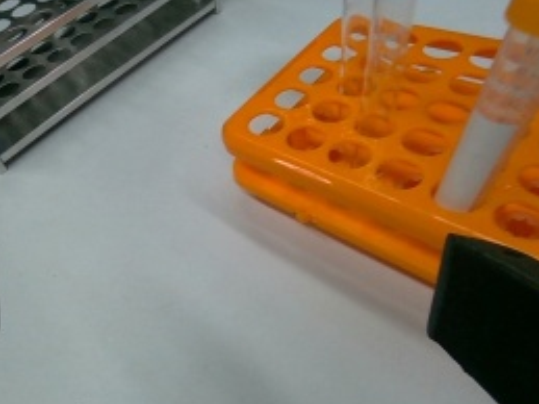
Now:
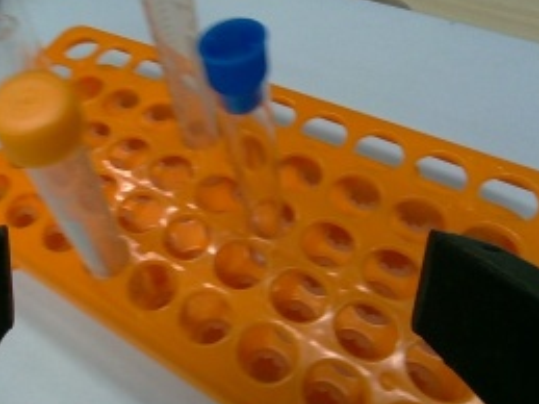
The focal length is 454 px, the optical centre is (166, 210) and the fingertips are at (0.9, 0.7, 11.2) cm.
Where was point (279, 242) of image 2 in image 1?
out of view
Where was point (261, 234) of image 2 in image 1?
out of view
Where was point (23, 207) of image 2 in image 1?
[347, 151]
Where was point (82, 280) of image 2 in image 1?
[442, 214]
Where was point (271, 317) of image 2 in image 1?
out of view
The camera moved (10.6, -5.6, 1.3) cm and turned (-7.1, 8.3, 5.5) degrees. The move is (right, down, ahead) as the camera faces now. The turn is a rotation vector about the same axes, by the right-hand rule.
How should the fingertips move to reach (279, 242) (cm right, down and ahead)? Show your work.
In image 1: out of view, so can't triangulate
Depth by eye: about 16.1 cm
Right of the camera = (x - centre x) * depth / focal length = (279 - 166) * 16.1 / 454 = 4.0 cm
Down from the camera = (y - centre y) * depth / focal length = (242 - 210) * 16.1 / 454 = 1.1 cm
Offset = (right, down, depth) - fingertips = (4.0, 1.1, 16.1) - (0.9, 0.7, 11.2) = (3.1, 0.4, 4.9) cm
Would the fingertips close on that exact spot? no
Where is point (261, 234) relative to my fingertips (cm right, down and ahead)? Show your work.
In image 1: out of view, so can't triangulate
Depth by eye: about 16.2 cm
Right of the camera = (x - centre x) * depth / focal length = (261 - 166) * 16.2 / 454 = 3.4 cm
Down from the camera = (y - centre y) * depth / focal length = (234 - 210) * 16.2 / 454 = 0.9 cm
Offset = (right, down, depth) - fingertips = (3.4, 0.9, 16.2) - (0.9, 0.7, 11.2) = (2.5, 0.2, 5.0) cm
Would the fingertips close on that exact spot? no
